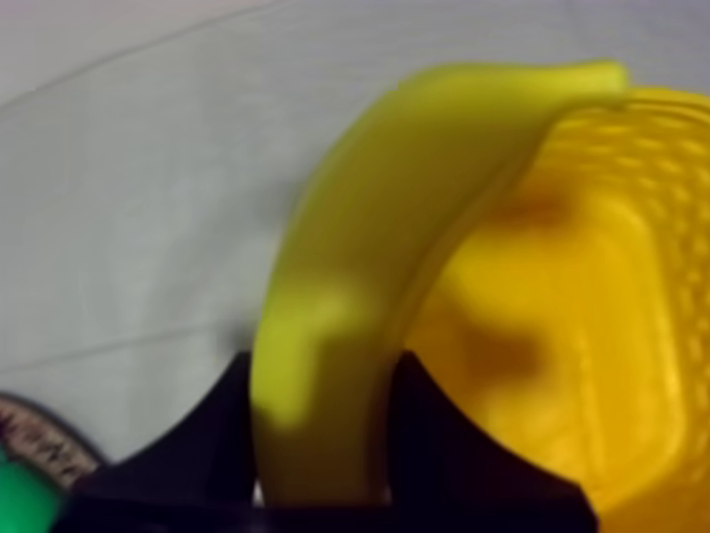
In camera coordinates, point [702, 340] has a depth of 10.1 inches.
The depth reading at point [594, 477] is 10.5 inches.
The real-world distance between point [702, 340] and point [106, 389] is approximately 13.8 inches.
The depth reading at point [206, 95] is 13.0 inches.
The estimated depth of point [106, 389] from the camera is 12.4 inches.
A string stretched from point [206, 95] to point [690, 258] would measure 12.0 inches.
